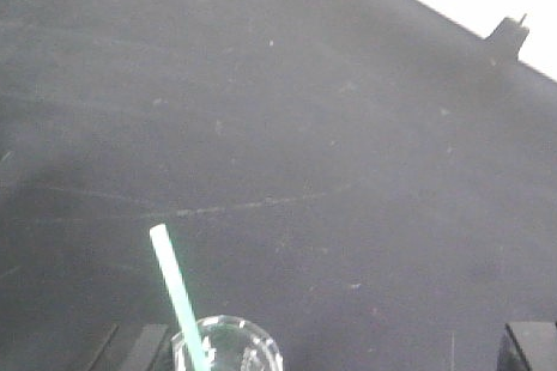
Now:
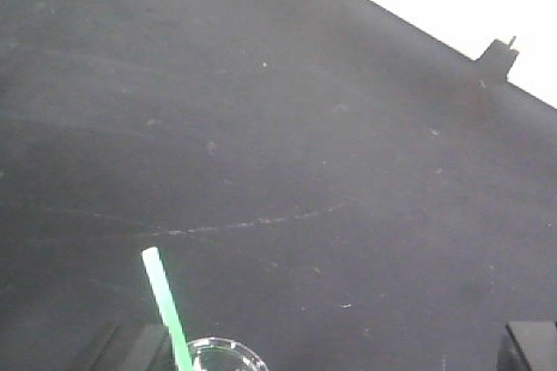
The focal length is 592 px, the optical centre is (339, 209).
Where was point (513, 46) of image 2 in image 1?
[523, 23]
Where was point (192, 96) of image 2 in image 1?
[198, 75]
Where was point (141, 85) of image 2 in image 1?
[148, 64]
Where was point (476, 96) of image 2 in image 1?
[486, 75]
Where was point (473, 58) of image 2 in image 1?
[483, 36]
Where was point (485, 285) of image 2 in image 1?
[495, 266]
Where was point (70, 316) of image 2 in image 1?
[79, 296]
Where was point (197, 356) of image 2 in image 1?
[206, 334]
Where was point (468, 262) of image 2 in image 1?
[478, 243]
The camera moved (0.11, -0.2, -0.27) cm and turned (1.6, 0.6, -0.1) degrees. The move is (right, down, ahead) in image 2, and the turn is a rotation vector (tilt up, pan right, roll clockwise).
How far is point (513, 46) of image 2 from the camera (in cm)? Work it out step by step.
Same point in image 1: (523, 23)
Lens distortion: small
Without the rotation = (523, 23) rotated by (-1.6, -0.6, 0.1) degrees = (515, 42)
Parallax in y = 42 - 46 = -4 px, too small to triangulate
Depth by eye ≈ 45.5 cm
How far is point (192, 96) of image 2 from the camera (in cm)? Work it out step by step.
Same point in image 1: (198, 75)
Lens distortion: small
Without the rotation = (198, 75) rotated by (-1.6, -0.6, 0.1) degrees = (193, 92)
Parallax in y = 92 - 96 = -4 px, too small to triangulate
Depth by eye ≈ 41.7 cm
